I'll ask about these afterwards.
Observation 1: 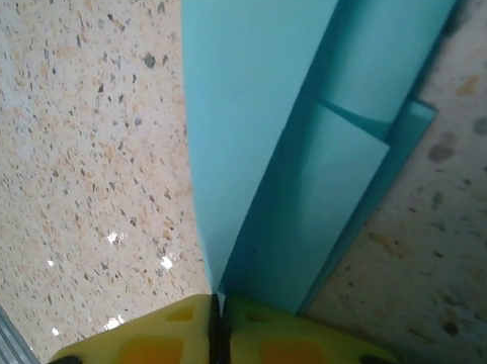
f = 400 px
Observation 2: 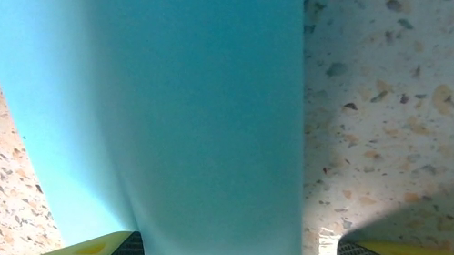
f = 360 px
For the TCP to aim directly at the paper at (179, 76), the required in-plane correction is 1.6 centimetres to the left and 4.5 centimetres up.
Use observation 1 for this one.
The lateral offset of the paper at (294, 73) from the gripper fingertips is 1.1 centimetres to the right.
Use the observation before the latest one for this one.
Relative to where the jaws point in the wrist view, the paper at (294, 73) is 5.8 centimetres up.
